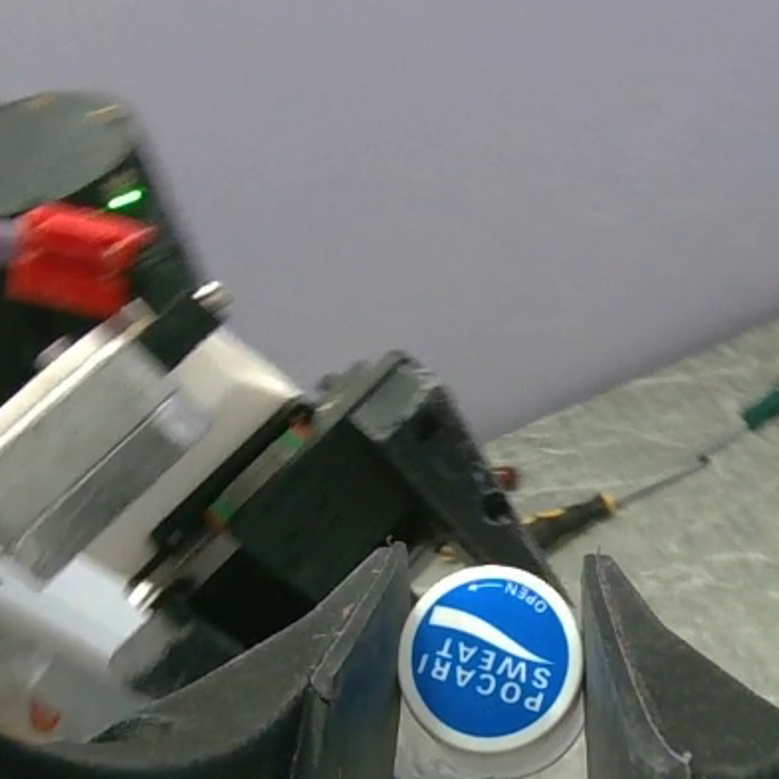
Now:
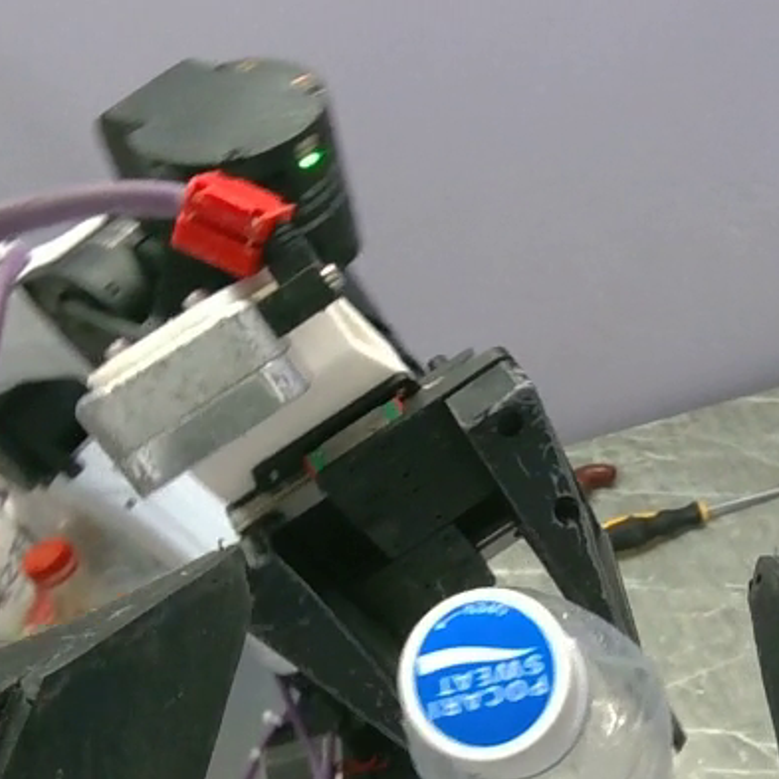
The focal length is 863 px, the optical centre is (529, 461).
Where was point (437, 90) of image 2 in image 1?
[277, 102]
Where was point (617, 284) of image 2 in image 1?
[493, 283]
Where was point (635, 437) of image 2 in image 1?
[532, 434]
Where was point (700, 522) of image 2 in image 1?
[608, 513]
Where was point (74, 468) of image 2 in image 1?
out of view
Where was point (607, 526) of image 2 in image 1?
[525, 525]
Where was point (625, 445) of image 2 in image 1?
[523, 444]
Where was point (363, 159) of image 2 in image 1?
[208, 182]
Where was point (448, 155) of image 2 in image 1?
[299, 169]
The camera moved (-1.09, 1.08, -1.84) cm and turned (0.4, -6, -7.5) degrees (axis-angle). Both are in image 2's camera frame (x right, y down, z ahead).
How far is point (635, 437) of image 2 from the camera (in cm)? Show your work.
Match in image 1: (532, 434)
Lens distortion: small
With the camera's turn undone = (532, 434) rotated by (-0.4, 6, 7.5) degrees = (626, 446)
Parallax in x = 626 − 635 = -9 px, too small to triangulate
Depth by eye ≈ 86.3 cm
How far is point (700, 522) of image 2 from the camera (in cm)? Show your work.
Match in image 1: (608, 513)
Lens distortion: small
With the camera's turn undone = (608, 513) rotated by (-0.4, 6, 7.5) degrees = (692, 536)
Parallax in y = 536 − 522 = 14 px
Pixels from centre = 536 − 461 = 75 px
Depth = (focal length × move down − pixels from centre × move ahead) / parallax = (863 × 1.08 − 75 × (-1.84)) / 14 = (932.04 − (-138)) / 14 = 1070.04 / 14 = 76.4 cm
